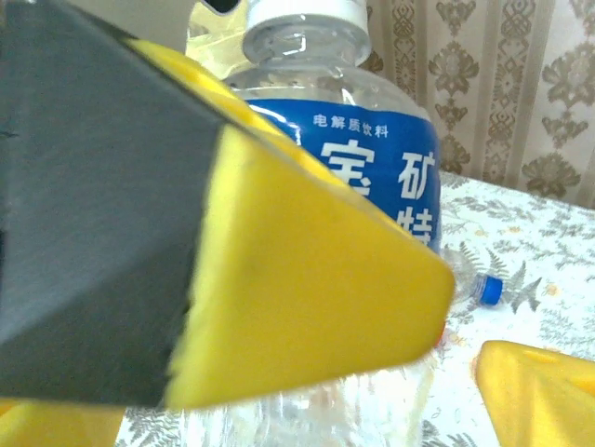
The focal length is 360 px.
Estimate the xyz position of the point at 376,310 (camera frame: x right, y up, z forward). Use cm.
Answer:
(1.2, -1.4, 5.9)

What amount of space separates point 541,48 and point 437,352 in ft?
1.179

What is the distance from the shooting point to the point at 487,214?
496mm

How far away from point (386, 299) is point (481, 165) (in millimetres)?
566

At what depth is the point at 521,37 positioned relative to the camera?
16.32 inches

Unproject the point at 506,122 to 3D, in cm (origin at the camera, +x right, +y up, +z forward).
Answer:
(27.9, 13.6, 48.6)

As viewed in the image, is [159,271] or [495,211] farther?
[495,211]

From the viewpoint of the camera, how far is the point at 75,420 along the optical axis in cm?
7.2

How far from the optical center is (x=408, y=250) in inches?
2.47

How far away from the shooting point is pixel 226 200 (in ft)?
0.149

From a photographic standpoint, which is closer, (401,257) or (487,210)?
(401,257)

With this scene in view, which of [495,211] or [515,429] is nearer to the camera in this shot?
[515,429]

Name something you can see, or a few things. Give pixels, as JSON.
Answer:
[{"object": "blue label", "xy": [353, 158]}]

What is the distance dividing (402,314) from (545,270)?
0.442m

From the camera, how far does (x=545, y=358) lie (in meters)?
0.079

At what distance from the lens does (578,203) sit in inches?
19.23

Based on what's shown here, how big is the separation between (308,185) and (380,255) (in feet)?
0.059

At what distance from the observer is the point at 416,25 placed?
482 mm
